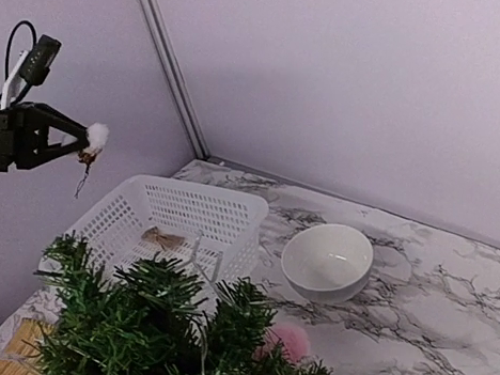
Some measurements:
Can I get the width of the white bowl near column 328, row 259?
About 11.4 cm.
